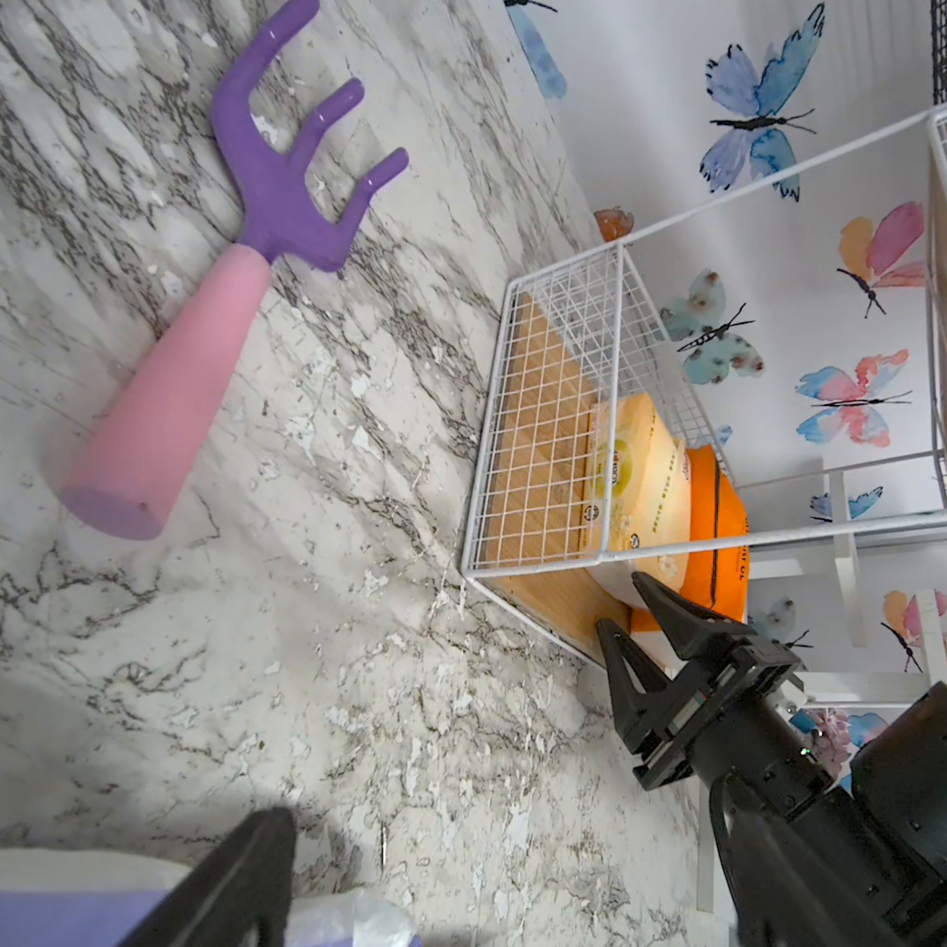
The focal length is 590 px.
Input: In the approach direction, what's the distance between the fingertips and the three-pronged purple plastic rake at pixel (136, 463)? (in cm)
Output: 8.7 cm
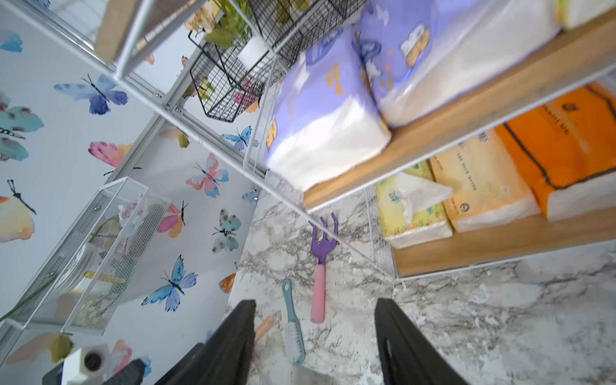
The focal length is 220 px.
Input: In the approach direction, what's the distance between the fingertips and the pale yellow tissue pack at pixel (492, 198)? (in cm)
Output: 18.2 cm
